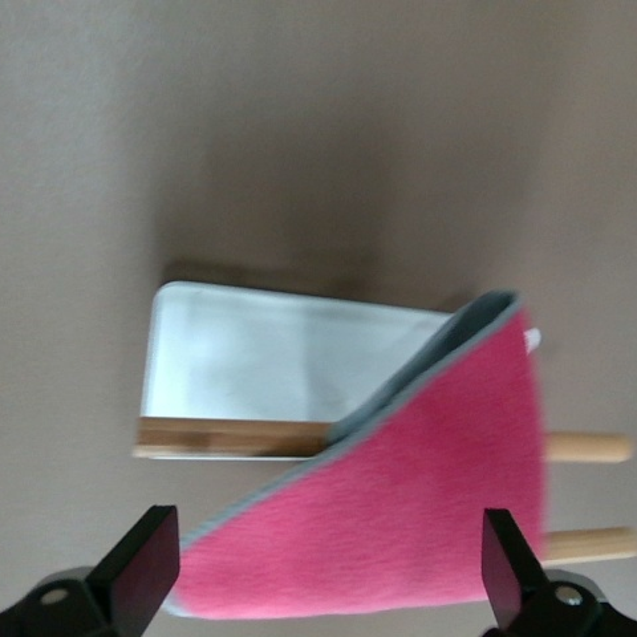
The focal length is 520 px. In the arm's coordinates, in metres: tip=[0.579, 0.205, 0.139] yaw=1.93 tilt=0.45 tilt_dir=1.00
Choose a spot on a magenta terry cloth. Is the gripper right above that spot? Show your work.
Magenta terry cloth: at (401, 518)
Going straight down, the gripper lands at: (318, 472)
Offset right in the picture: about 0.029 m
Offset up in the picture: about -0.023 m
Picture right, in the arm's axes = (cos(yaw), sin(yaw)) = (cos(1.93), sin(1.93)) = (-0.352, 0.936)
Picture up, in the arm's axes = (-sin(yaw), cos(yaw)) = (-0.936, -0.352)
Move = offset right * picture right + offset up * picture up = 0.029 * (-0.352, 0.936) + (-0.023) * (-0.936, -0.352) = (0.011, 0.035) m
New position = tip + move = (0.579, 0.205) + (0.011, 0.035) = (0.590, 0.240) m
Length of the move = sqrt(0.011^2 + 0.035^2) = 0.037 m
Lined up (within 0.02 m)? 0.037 >= 0.02, so no
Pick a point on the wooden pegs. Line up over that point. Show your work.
Wooden pegs: at (588, 447)
Going straight down, the gripper lands at: (318, 472)
Offset right in the picture: about 0.141 m
Offset up in the picture: about -0.043 m (measured parallel to the ground, though from here the point appears above the landing spot)
Picture right, in the arm's axes = (cos(yaw), sin(yaw)) = (cos(1.93), sin(1.93)) = (-0.352, 0.936)
Picture up, in the arm's axes = (-sin(yaw), cos(yaw)) = (-0.936, -0.352)
Move = offset right * picture right + offset up * picture up = 0.141 * (-0.352, 0.936) + (-0.043) * (-0.936, -0.352) = (-0.009, 0.147) m
New position = tip + move = (0.579, 0.205) + (-0.009, 0.147) = (0.570, 0.352) m
Length of the move = sqrt((-0.009)^2 + 0.147^2) = 0.147 m
Lined up before the move (within 0.02 m)? 0.147 >= 0.02, so no
